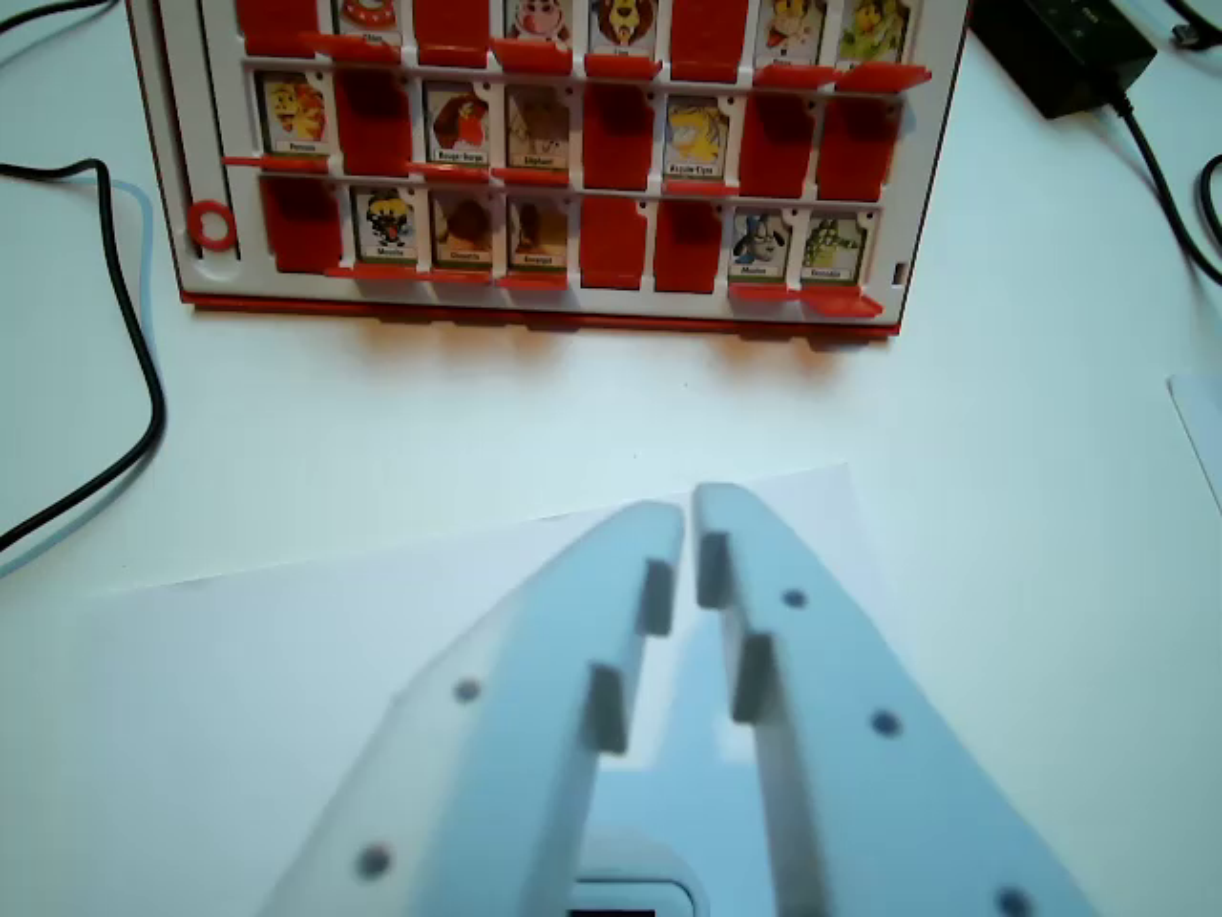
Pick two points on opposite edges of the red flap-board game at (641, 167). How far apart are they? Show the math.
True span ≈ 30.4 cm
Edges: (159, 167), (934, 167)
Span in pixels = 934 - 159 = 775 px
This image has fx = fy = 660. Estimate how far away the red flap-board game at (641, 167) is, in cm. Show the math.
Distance = focal length × true span / span in pixels = 660 × 30.4 / 775 = 25.9 cm
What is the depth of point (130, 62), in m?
0.35
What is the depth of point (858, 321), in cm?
29.0
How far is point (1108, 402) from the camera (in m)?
0.29
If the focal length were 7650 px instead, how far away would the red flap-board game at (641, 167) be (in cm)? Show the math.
Distance = focal length × true span / span in pixels = 7650 × 30.4 / 775 = 300.1 cm
